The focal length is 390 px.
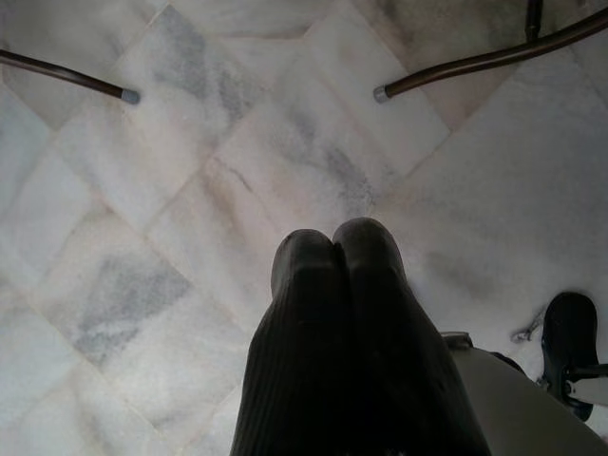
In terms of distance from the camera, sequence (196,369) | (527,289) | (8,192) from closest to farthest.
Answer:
(527,289) → (196,369) → (8,192)

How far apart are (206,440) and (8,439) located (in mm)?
411

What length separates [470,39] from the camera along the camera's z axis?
0.647 m

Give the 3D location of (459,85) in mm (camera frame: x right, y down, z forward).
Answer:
(258, -242, 651)

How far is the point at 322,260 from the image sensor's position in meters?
0.077

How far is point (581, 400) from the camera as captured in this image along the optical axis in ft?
1.715

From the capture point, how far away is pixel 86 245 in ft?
2.419

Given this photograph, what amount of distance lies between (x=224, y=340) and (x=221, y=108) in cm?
42.7

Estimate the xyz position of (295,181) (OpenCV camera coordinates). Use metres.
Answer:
(-0.022, -0.082, 0.685)

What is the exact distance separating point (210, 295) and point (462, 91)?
0.567m

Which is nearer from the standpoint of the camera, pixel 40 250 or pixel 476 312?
pixel 476 312

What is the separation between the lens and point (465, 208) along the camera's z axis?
0.642 metres

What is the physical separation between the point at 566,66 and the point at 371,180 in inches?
14.49

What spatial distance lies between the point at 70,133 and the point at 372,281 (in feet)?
2.869

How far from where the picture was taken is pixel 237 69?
71.6 cm

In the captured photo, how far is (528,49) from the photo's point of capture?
1.680ft

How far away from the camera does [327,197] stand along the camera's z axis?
0.677 metres

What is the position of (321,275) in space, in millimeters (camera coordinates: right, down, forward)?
(3, 9, 72)

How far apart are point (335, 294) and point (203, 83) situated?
0.747 metres

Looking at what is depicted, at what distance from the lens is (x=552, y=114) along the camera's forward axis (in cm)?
62.8

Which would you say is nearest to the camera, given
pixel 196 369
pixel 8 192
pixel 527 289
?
pixel 527 289

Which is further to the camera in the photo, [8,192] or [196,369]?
[8,192]

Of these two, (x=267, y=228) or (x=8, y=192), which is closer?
(x=267, y=228)
